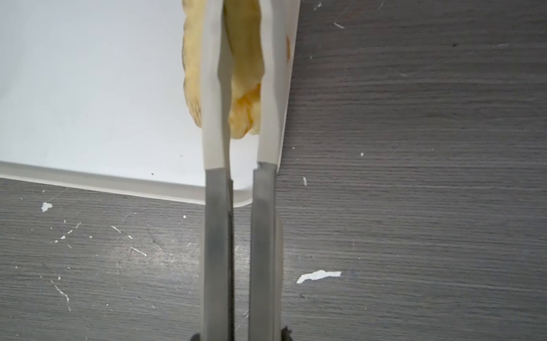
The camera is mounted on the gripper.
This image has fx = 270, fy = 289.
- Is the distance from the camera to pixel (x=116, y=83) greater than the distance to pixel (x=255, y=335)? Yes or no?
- yes
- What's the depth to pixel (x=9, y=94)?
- The picture puts pixel (x=9, y=94) at a depth of 195 mm.
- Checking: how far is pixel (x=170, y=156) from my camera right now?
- Judging by eye, pixel (x=170, y=156) is 200 mm from the camera.
